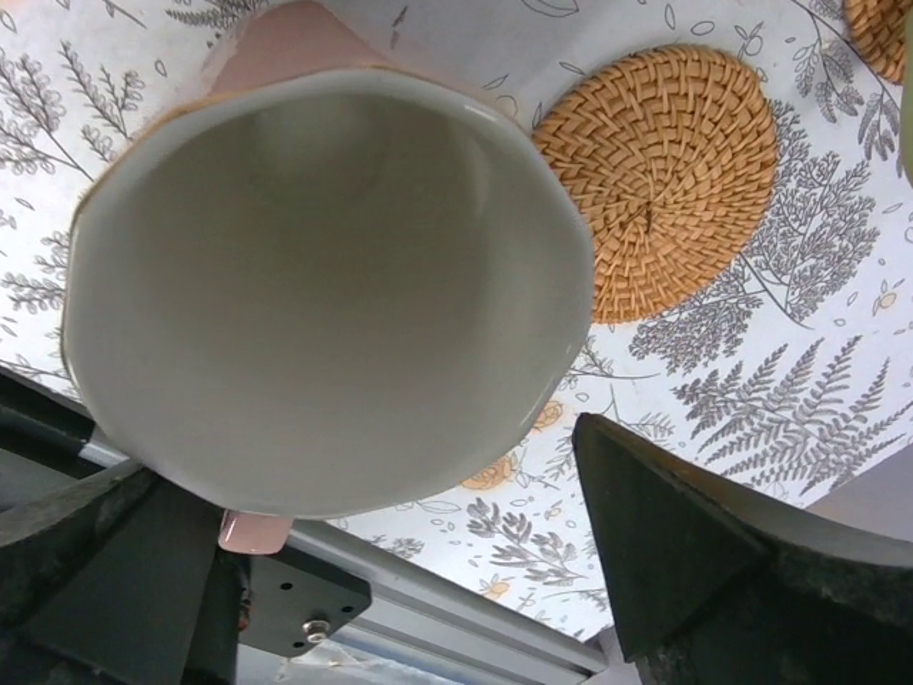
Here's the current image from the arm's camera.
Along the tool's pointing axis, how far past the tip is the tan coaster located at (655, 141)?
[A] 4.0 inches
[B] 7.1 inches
[A] 4.0 inches
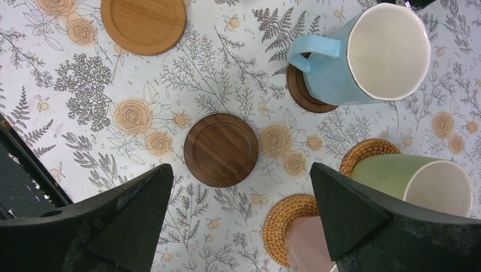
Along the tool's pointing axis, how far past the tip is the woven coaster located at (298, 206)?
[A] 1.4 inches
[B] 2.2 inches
[B] 2.2 inches
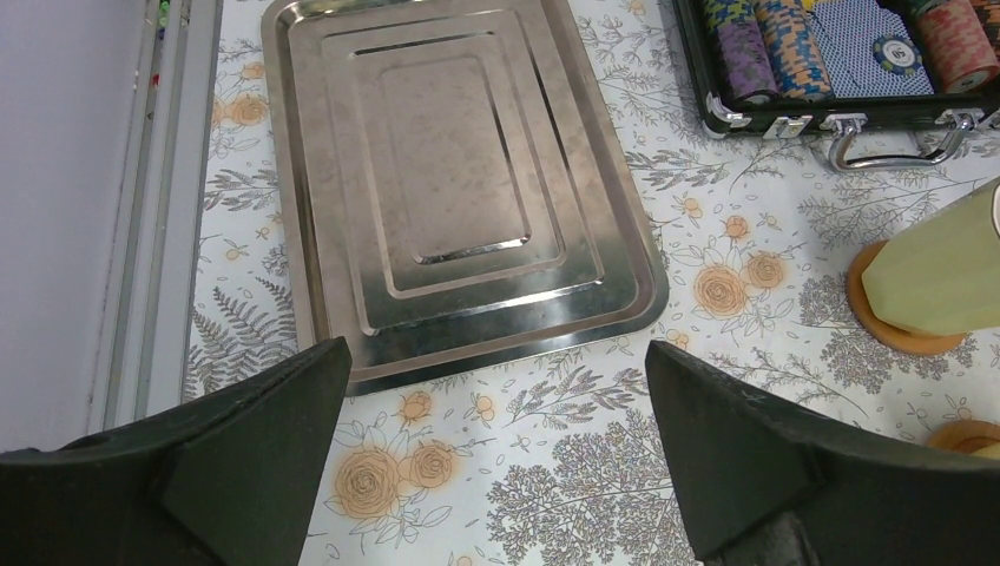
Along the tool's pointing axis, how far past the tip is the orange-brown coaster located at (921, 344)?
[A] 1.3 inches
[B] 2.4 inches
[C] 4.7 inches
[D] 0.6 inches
[C] 4.7 inches
